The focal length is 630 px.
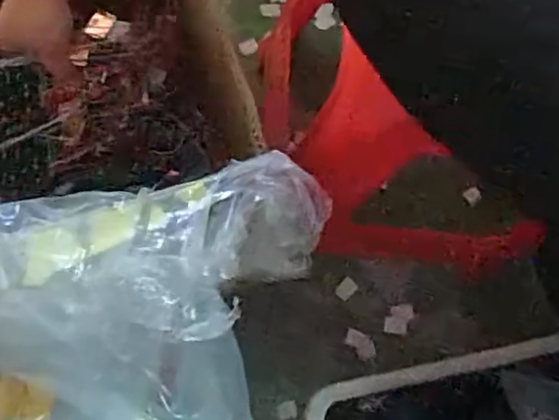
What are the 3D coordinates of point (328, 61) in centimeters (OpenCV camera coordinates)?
(7.4, -23.8, 100.6)

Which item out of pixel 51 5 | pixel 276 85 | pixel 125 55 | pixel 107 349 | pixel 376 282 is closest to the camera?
pixel 107 349

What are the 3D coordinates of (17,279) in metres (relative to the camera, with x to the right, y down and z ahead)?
(-0.198, 0.053, 0.458)

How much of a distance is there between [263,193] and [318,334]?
426 millimetres

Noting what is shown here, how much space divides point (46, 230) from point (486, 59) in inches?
13.44

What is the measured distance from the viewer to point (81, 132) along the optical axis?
0.621 metres

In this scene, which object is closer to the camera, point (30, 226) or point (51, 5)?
point (30, 226)

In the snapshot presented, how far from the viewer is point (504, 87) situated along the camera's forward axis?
1.482 ft

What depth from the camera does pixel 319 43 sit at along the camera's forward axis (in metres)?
0.998

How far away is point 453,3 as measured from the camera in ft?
1.468

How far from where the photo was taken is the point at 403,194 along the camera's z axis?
70.9 cm

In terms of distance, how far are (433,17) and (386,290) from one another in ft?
1.613

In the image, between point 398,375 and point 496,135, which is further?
point 398,375

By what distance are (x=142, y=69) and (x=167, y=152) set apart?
11.4 centimetres

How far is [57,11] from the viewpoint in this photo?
20.58 inches

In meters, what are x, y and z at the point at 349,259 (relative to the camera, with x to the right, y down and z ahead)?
(0.093, 0.067, 0.890)

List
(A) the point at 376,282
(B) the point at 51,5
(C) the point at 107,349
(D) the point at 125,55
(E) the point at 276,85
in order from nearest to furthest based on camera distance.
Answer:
(C) the point at 107,349
(B) the point at 51,5
(D) the point at 125,55
(E) the point at 276,85
(A) the point at 376,282

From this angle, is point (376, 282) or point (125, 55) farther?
point (376, 282)

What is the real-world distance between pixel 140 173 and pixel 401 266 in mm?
376

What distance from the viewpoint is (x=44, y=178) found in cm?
60.3

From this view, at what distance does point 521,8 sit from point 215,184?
0.249 m

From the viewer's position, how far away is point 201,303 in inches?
17.71

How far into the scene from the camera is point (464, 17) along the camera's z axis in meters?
0.448
